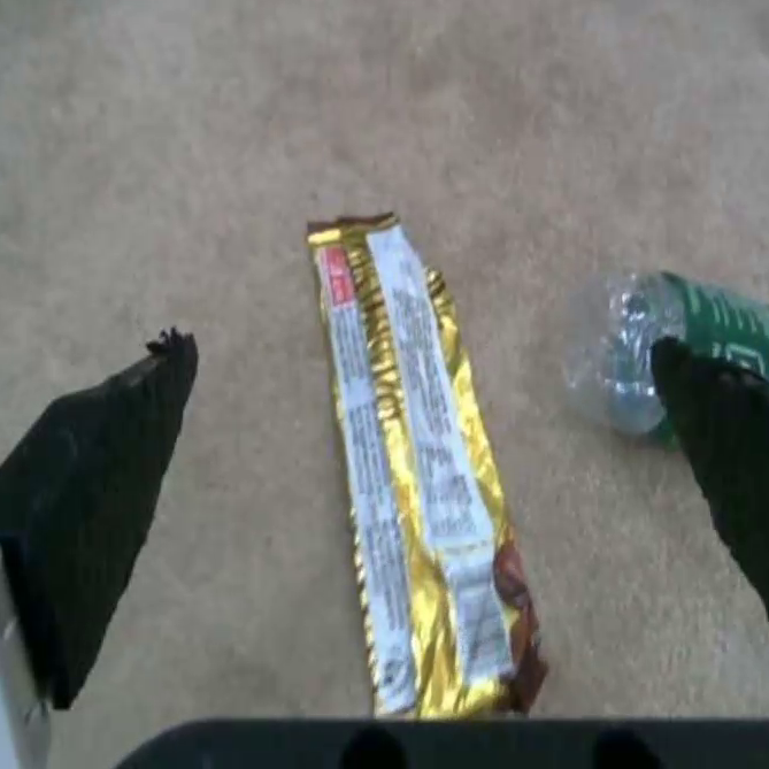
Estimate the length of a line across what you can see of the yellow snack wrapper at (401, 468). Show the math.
Physical span ≈ 6.8 cm
Endpoints: (346, 476), (493, 455)
Span in pixels = √((493 − 346)² + (476 − 455)²) = 148 px
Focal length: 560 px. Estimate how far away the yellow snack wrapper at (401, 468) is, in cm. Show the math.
Distance = focal length × physical span ÷ span in pixels = 560 × 6.8 ÷ 148 = 25.7 cm
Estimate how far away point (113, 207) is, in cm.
29.2
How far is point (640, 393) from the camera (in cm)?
24.8
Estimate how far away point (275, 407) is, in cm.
25.6
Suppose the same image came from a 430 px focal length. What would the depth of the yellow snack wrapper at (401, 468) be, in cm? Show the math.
Distance = focal length × physical span ÷ span in pixels = 430 × 6.8 ÷ 148 = 19.8 cm
